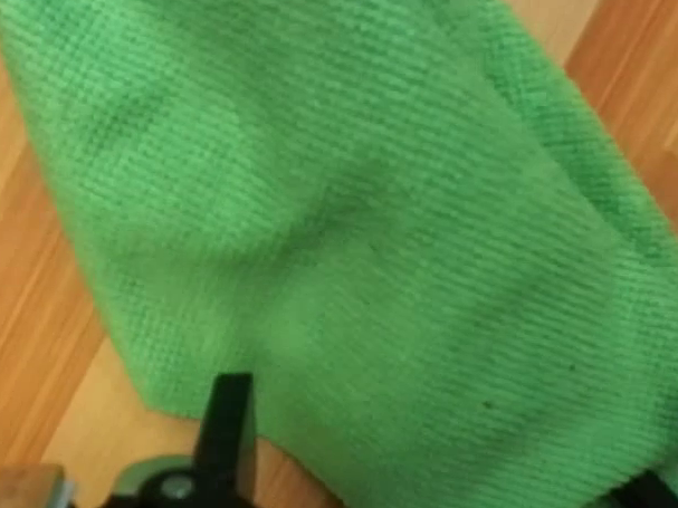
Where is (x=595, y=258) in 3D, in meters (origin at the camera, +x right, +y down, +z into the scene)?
(0.050, 0.001, 0.158)

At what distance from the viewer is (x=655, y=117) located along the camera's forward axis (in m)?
0.18

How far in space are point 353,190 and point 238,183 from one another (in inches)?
0.84

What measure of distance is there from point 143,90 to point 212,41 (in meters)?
0.01

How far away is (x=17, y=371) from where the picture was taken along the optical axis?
0.544ft

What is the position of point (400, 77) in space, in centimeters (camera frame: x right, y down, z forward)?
(1.1, -3.0, 14.4)

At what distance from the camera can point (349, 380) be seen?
0.16 meters

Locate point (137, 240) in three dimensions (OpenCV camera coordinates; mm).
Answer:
(-37, -2, 153)

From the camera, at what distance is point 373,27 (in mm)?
142

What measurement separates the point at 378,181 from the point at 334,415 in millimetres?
48

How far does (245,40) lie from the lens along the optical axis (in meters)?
0.15

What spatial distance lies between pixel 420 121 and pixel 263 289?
4.5 centimetres

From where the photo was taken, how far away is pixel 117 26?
14.7 centimetres

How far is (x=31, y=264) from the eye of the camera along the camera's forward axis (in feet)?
0.54

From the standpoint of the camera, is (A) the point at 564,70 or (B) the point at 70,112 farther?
(A) the point at 564,70

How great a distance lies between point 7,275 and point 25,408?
0.090 ft

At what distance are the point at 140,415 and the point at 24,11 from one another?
0.08m

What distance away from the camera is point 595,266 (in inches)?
6.22

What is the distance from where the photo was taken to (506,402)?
16.0cm

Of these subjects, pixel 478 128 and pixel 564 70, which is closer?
pixel 478 128
